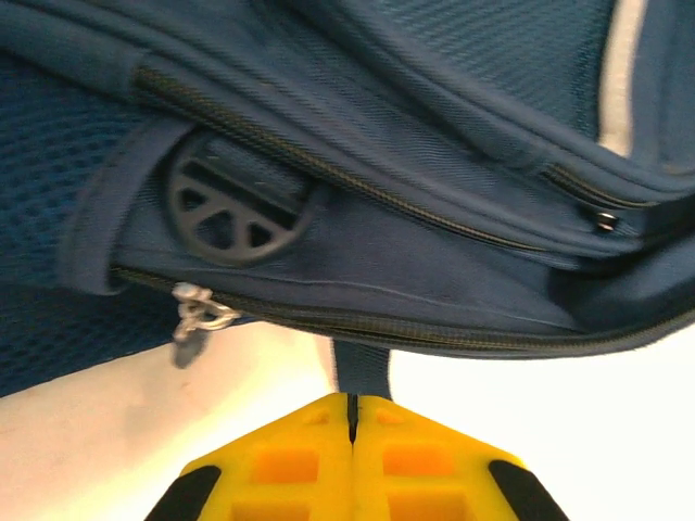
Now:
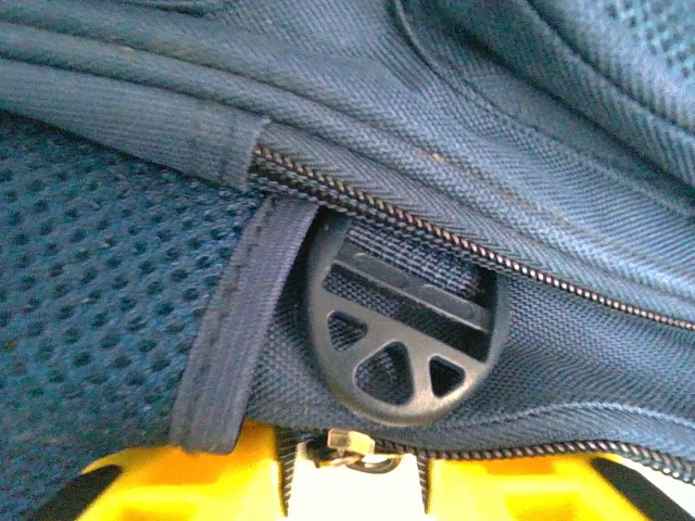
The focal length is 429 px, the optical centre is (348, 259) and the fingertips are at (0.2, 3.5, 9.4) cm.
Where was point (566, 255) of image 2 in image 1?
[362, 163]
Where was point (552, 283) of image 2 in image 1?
[350, 181]
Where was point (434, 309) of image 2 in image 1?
[261, 197]
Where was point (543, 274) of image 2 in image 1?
[343, 172]
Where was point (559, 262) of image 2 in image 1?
[357, 166]
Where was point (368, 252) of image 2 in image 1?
[221, 158]
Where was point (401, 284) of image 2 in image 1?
[239, 179]
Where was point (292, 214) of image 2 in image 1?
[167, 127]
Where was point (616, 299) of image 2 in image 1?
[398, 196]
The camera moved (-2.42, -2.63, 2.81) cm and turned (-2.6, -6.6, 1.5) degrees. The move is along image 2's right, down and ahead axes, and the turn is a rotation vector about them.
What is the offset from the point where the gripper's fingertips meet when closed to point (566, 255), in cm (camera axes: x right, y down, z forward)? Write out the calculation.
Same point in image 1: (362, 163)
Lens distortion: small
Corrected for the turn = (362, 163) rotated by (2.6, 6.6, -1.5) degrees = (409, 140)
Parallax in x = 409 - 566 = -157 px
Pixels from centre = 409 - 348 = 61 px
Depth = (focal length × move right - pixels from centre × move ahead) / parallax = (429 × (-2.42) - 61 × 2.81) / (-157) = (-1038.18 - 171.41) / (-157) = -1209.59 / (-157) = 7.7 cm
Right of the camera = (x - centre x) × depth / focal length = (566 - 348) × 7.7 / 429 = 3.9 cm
Down from the camera = (y - centre y) × depth / focal length = (255 - 259) × 7.7 / 429 = -0.1 cm
From the fingertips = (right, down, depth) - fingertips = (3.9, -0.1, 7.7) - (0.2, 3.5, 9.4) = (3.7, -3.6, -1.7) cm
Would closing now pinch that exact spot? no
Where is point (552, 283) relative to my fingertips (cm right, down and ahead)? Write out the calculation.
Same point in image 1: (350, 181)
Lens distortion: small
Corrected for the turn = (350, 181) rotated by (2.6, 6.6, -1.5) degrees = (398, 159)
Parallax in x = 398 - 552 = -154 px
Pixels from centre = 398 - 348 = 50 px
Depth = (focal length × move right - pixels from centre × move ahead) / parallax = (429 × (-2.42) - 50 × 2.81) / (-154) = (-1038.18 - 140.5) / (-154) = -1178.68 / (-154) = 7.7 cm
Right of the camera = (x - centre x) × depth / focal length = (552 - 348) × 7.7 / 429 = 3.7 cm
Down from the camera = (y - centre y) × depth / focal length = (283 - 259) × 7.7 / 429 = 0.4 cm
From the fingertips = (right, down, depth) - fingertips = (3.7, 0.4, 7.7) - (0.2, 3.5, 9.4) = (3.5, -3.1, -1.7) cm
Would closing now pinch that exact spot? no
